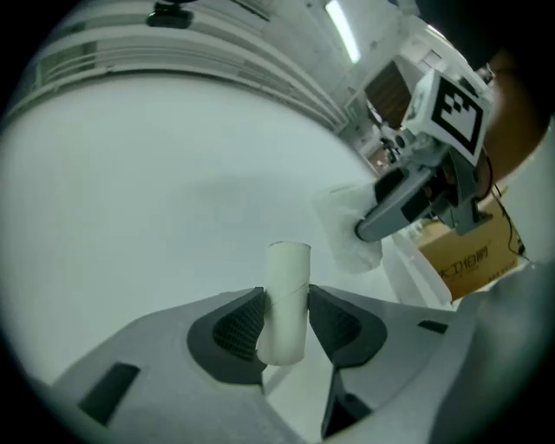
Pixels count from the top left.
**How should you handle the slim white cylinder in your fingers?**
Grip gently and keep it upright.

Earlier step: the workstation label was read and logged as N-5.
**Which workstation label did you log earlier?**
The workstation label I logged was N-5.

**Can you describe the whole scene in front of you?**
I'm looking through a round, wide-angle view at a large pale surface, with a slim white cylinder held between my gripper's fingers. On the right, another gripper with a black-and-white square marker is at a wider white cylinder. A brown cardboard box with printed characters sits beyond it, and a bright strip light shines overhead.

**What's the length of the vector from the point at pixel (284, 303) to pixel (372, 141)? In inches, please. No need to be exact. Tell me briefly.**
roughly 226 in

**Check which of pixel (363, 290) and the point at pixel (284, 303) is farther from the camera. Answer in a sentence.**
Pixel (363, 290) is further away.

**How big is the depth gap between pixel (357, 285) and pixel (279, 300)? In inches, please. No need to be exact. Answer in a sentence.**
Depth difference is 11 in.

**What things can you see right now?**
I can see a slim white cylinder, a wider white cylinder, two grippers, a black-and-white square marker, a cardboard box and a strip light.

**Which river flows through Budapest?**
The Danube flows through Budapest.

